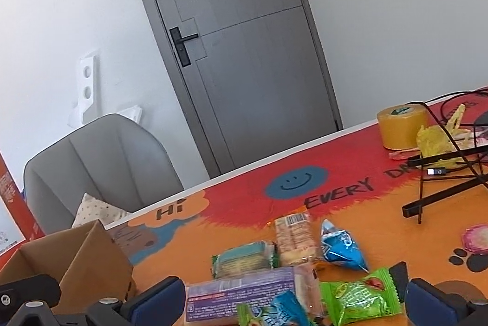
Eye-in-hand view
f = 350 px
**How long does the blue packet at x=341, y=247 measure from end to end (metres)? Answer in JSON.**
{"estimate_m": 0.049}

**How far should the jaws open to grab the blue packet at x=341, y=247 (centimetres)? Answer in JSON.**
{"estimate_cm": 2.9}

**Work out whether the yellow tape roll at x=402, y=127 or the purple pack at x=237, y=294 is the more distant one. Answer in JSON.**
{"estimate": "yellow tape roll"}

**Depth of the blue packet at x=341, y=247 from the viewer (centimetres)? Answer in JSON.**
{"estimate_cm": 30.7}

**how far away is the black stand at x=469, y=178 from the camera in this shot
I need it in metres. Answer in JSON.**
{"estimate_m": 0.381}

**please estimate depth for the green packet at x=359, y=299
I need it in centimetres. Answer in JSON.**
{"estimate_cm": 25.1}

